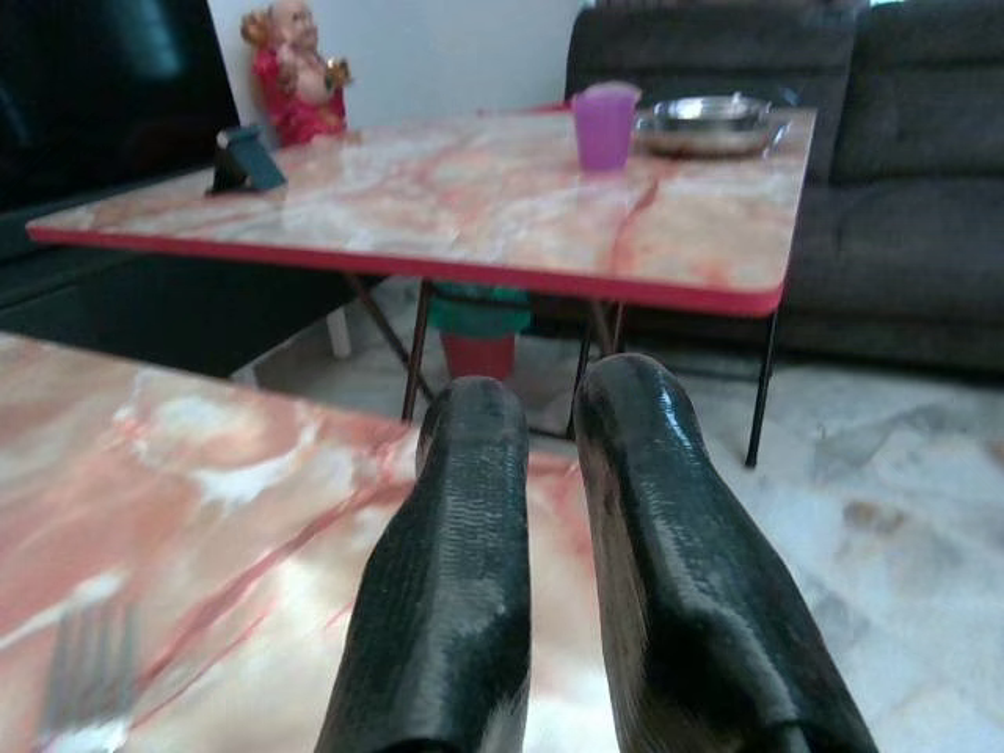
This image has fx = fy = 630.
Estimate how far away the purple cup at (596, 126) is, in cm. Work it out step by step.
Actual span ≈ 6.8 cm
Endpoints: (576, 126), (632, 126)
Span in pixels = 632 − 576 = 56 px
Distance from the camera = focal length × actual span ÷ span in pixels = 630 × 6.8 ÷ 56 = 76.5 cm
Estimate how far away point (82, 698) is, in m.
0.198
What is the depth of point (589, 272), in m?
0.489
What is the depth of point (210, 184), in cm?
89.2
